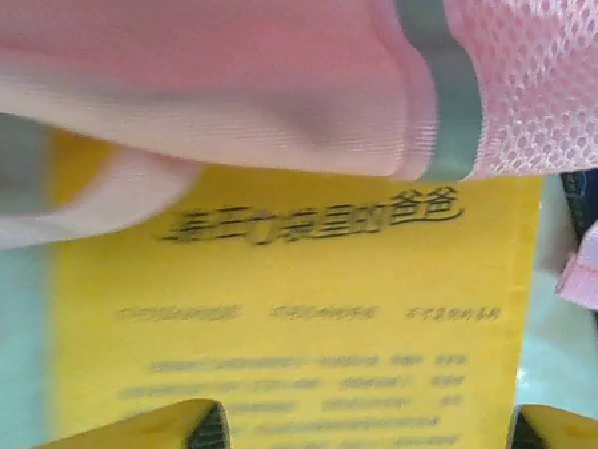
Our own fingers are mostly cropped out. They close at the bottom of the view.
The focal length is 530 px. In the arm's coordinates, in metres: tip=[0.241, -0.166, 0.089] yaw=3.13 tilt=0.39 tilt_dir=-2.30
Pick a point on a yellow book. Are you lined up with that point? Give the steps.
Yellow book: pixel (333, 313)
Spot straight below the gripper: (309, 318)
Offset right in the picture ≈ 0.008 m
Offset up in the picture ≈ 0.001 m
Picture right, in the arm's axes = (cos(yaw), sin(yaw)) = (cos(3.13), sin(3.13)) = (-1.000, 0.012)
Picture up, in the arm's axes = (-sin(yaw), cos(yaw)) = (-0.012, -1.000)
Move = offset right · picture right + offset up · picture up = 0.008 · (-1.000, 0.012) + 0.001 · (-0.012, -1.000) = (-0.008, -0.001) m
Goal = tip + move = (0.241, -0.166) + (-0.008, -0.001) = (0.233, -0.167) m
Length of the move = √((-0.008)² + (-0.001)²) = 0.008 m
Lined up (within 0.02 m)? 0.008 < 0.02, so yes
